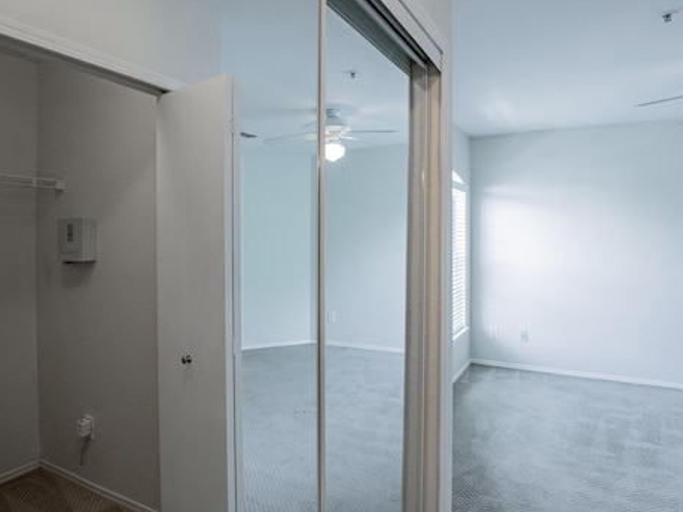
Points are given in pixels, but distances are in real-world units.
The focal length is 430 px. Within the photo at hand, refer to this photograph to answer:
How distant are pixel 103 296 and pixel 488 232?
482cm

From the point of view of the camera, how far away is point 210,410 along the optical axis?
2.46 ft

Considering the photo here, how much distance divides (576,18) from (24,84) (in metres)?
2.50

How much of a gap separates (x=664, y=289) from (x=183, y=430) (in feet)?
16.1

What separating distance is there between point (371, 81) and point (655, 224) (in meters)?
4.19

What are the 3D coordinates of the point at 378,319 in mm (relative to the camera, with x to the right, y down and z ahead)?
(121, 199, 1366)

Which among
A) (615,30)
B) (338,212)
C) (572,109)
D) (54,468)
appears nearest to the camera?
(54,468)

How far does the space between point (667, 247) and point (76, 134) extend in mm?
5055

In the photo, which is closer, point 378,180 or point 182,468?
point 182,468

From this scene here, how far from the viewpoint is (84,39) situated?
0.52 m

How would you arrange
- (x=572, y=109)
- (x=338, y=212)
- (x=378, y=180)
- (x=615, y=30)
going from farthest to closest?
1. (x=572, y=109)
2. (x=615, y=30)
3. (x=378, y=180)
4. (x=338, y=212)

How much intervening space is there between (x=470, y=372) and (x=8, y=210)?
4.84m

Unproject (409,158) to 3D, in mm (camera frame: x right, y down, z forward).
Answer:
(250, -356, 1526)

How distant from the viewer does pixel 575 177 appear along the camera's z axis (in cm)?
447

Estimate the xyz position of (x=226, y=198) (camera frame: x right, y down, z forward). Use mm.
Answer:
(-198, -101, 742)

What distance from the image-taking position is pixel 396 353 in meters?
1.48

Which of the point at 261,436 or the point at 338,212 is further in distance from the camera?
the point at 338,212

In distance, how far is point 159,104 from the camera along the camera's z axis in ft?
2.03

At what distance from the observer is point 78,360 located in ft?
1.75

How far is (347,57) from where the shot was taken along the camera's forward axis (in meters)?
1.14

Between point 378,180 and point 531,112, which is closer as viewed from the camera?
point 378,180

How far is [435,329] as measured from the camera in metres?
1.56

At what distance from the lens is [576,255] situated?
4515mm
